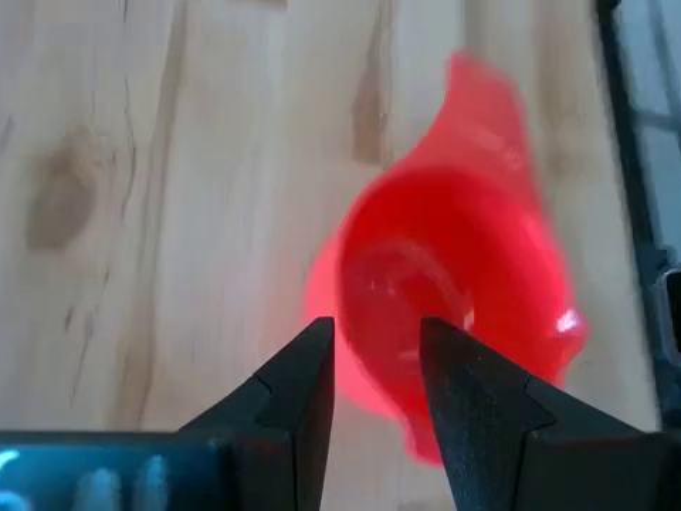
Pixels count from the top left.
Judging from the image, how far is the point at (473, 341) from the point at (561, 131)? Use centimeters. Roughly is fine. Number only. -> 19
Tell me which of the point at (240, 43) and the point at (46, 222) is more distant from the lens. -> point at (240, 43)
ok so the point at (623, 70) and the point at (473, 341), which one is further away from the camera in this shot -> point at (623, 70)
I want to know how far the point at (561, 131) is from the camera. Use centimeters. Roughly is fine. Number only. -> 24
